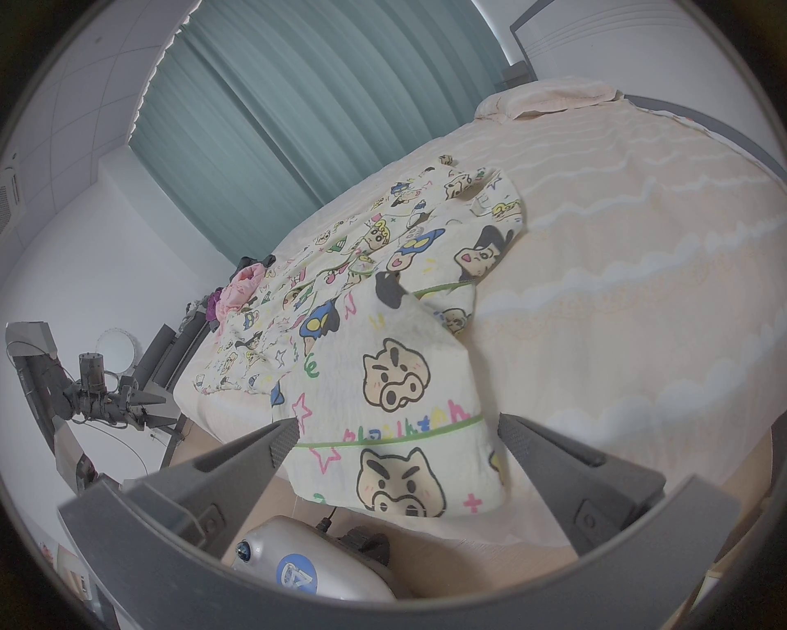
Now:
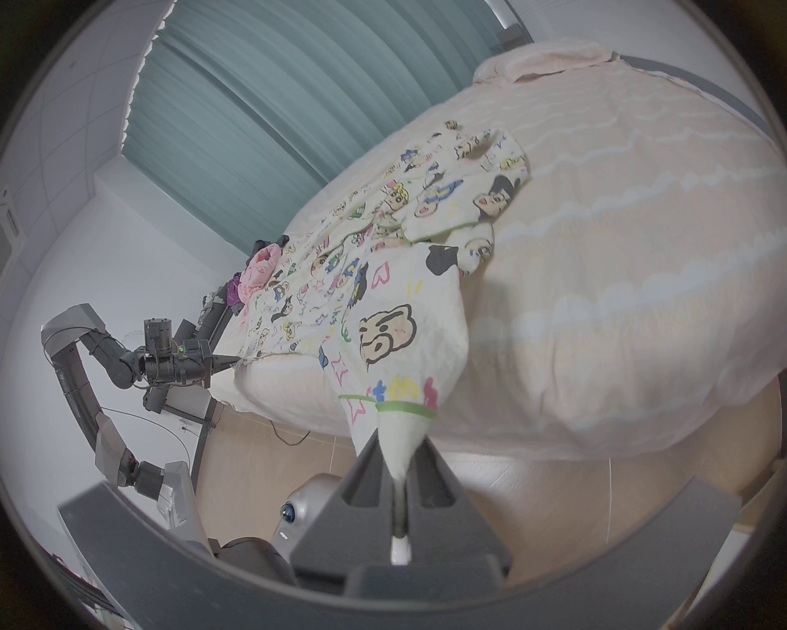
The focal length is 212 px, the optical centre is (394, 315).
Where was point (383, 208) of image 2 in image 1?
[362, 247]
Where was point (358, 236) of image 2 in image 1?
[333, 274]
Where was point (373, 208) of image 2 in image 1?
[354, 243]
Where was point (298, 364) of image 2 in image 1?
[252, 411]
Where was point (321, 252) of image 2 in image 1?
[296, 284]
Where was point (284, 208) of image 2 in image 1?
[278, 225]
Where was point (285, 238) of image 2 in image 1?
[272, 258]
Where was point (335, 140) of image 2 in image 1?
[335, 164]
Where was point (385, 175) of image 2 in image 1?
[373, 207]
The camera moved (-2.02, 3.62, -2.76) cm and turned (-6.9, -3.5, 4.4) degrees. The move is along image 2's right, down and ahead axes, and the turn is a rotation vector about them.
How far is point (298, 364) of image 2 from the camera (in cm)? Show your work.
Match in image 1: (252, 411)
Lens distortion: too large to triangulate
Depth by eye ~ 24.9 cm
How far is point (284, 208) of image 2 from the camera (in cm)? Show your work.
Match in image 1: (278, 225)
Lens distortion: too large to triangulate
Depth by eye ~ 185.8 cm
